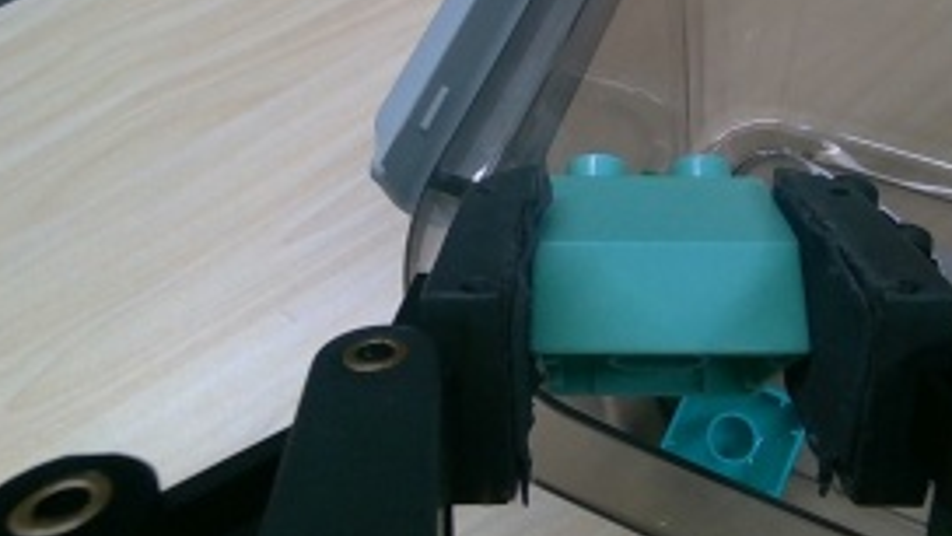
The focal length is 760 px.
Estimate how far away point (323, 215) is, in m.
0.267
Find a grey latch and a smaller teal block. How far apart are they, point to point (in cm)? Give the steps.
Grey latch: at (463, 36), depth: about 15.2 cm
Smaller teal block: at (733, 432), depth: about 20.0 cm
Difference in the image plane: about 11.3 cm
Depth difference = 20.0 - 15.2 = 4.8 cm
Distance = sqrt(difference in the image plane^2 + depth difference^2) = sqrt(11.3^2 + 4.8^2) = 12.3 cm
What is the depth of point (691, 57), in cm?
22.1
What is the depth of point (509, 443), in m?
0.077
